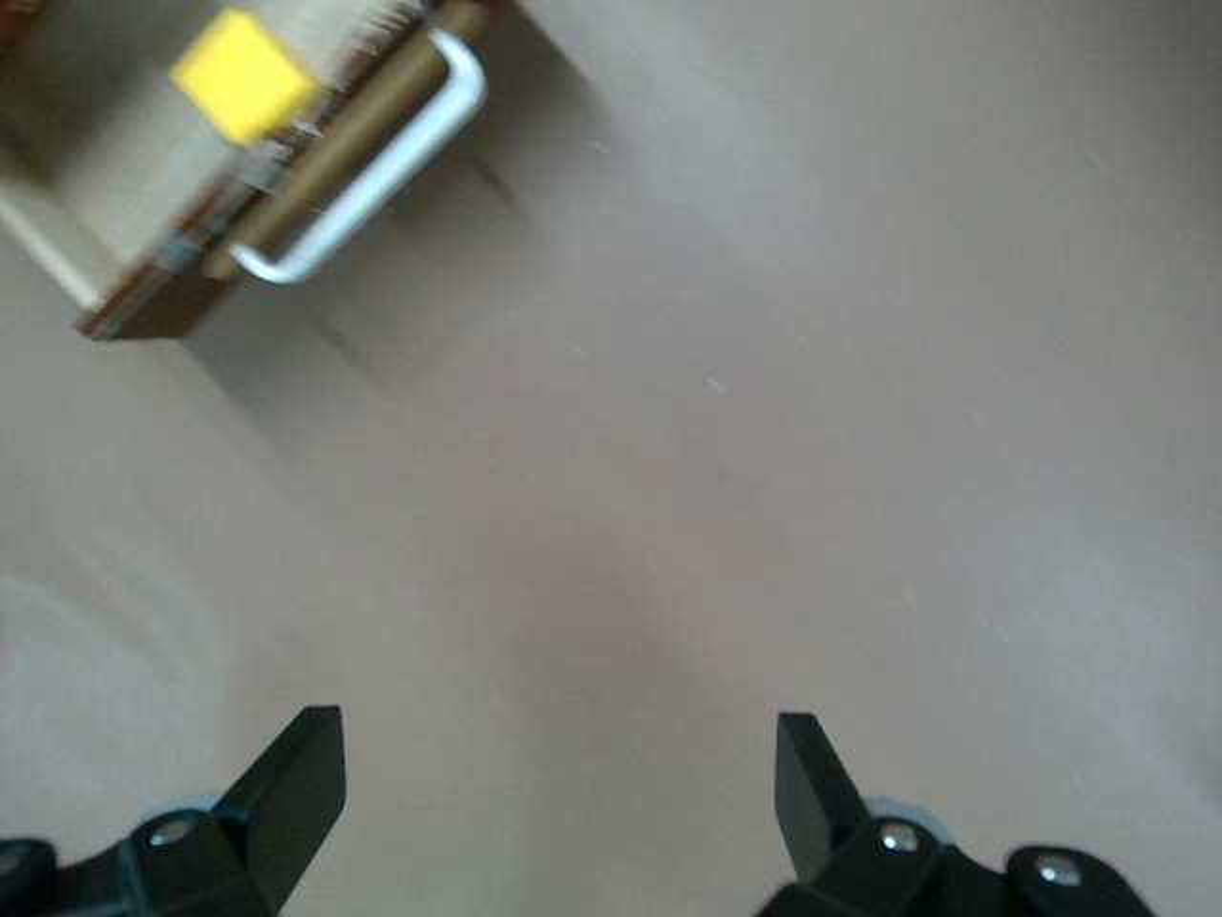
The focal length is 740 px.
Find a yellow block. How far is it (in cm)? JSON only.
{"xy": [239, 75], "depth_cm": 37.7}
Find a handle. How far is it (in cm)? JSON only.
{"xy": [461, 96], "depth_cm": 39.1}
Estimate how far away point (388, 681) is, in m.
0.606
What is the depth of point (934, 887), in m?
0.096
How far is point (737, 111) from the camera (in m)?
0.517
